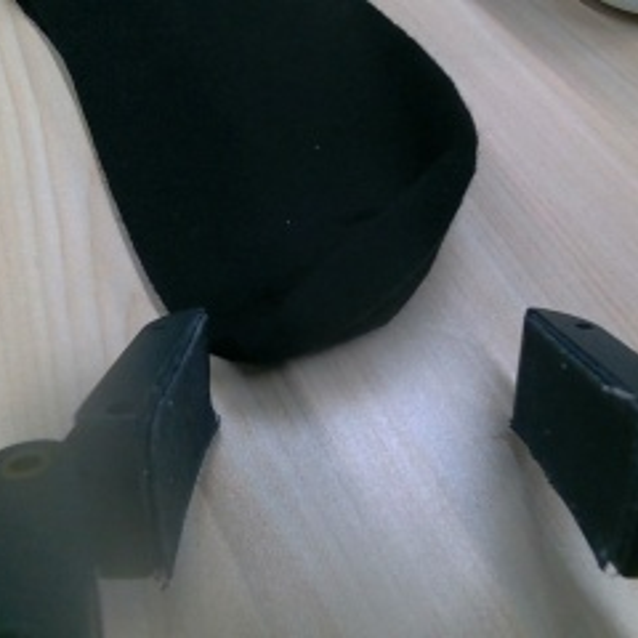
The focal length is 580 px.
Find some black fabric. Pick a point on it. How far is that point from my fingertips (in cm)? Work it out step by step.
Where the fingertips would meet: at (357, 363), depth ~ 11.2 cm
Black fabric: at (280, 123), depth ~ 14.8 cm
Ahead = object depth - fingertip depth = 14.8 - 11.2 = 3.6 cm
Right of the fingertips ~ -1.7 cm
Down from the fingertips ~ -5.9 cm
Total distance = sqrt(ahead**2 + right**2 + down**2) = sqrt(3.6**2 + (-1.7)**2 + (-5.9)**2) = 7.1 cm
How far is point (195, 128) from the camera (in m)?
0.147
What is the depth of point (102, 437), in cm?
6.7
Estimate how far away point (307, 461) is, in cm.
10.5
